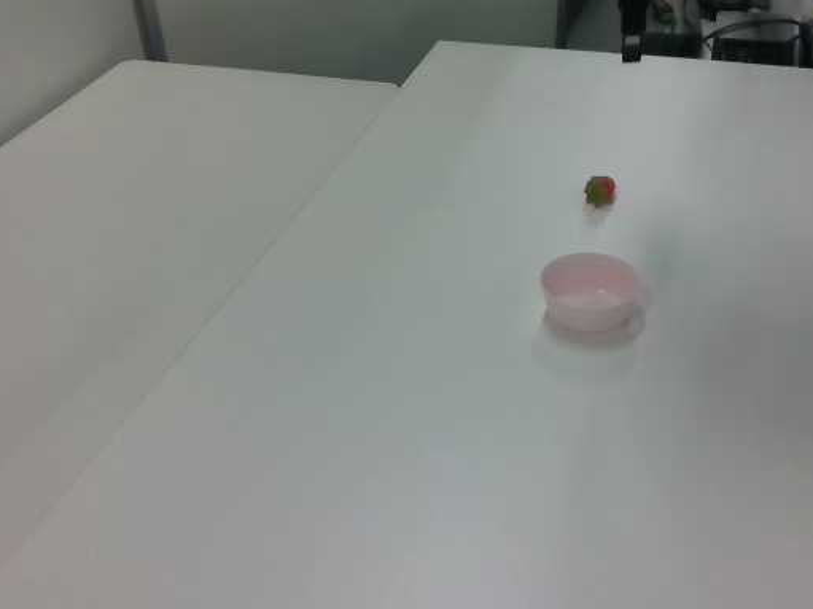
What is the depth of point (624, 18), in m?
1.085
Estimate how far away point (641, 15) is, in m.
1.079
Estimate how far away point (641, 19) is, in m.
1.081
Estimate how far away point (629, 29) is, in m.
1.090
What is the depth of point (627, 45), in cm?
111.9
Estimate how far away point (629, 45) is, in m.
1.119
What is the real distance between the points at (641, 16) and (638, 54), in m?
0.060
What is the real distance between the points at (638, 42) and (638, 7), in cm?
5.4
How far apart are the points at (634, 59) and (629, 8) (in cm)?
7.0
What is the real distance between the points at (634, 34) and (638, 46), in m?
0.022
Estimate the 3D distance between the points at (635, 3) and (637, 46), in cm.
5.8
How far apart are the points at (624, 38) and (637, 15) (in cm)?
9.4
